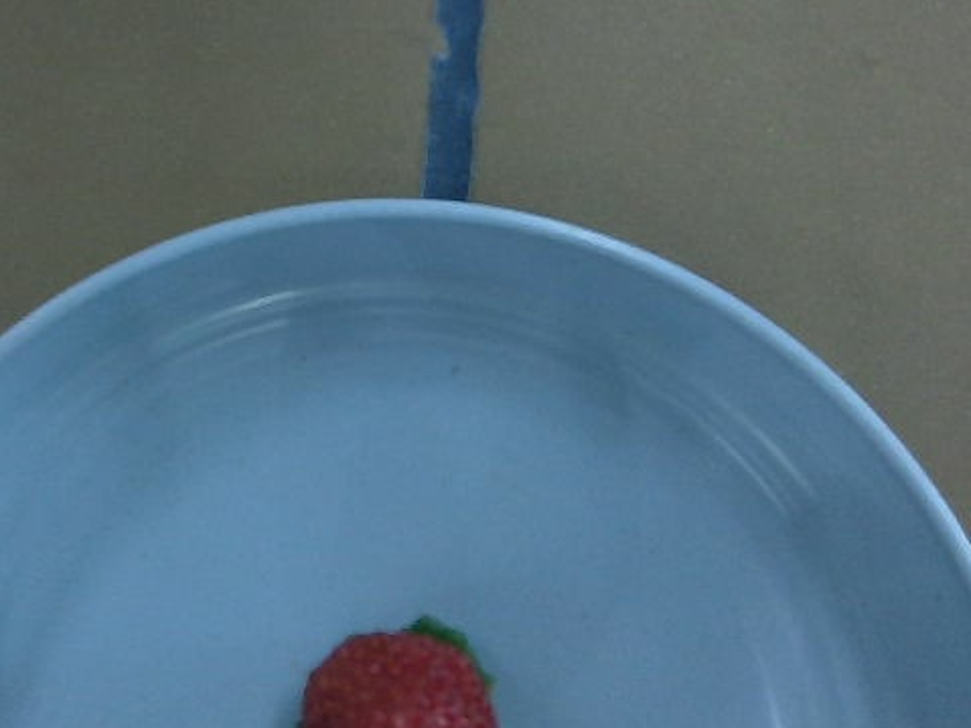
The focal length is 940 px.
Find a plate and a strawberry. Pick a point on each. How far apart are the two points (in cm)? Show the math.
Plate: at (317, 240), depth ≈ 15.5 cm
Strawberry: at (400, 714), depth ≈ 15.4 cm
Gap across the image ≈ 7.9 cm
Depth gap = 15.5 - 15.4 = 0.1 cm
Straight-line distance = √(gap across the image² + depth gap²) = √(7.9² + 0.1²) = 7.9 cm
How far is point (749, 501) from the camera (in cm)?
16.4
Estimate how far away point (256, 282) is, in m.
0.159
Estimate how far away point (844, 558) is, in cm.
15.7
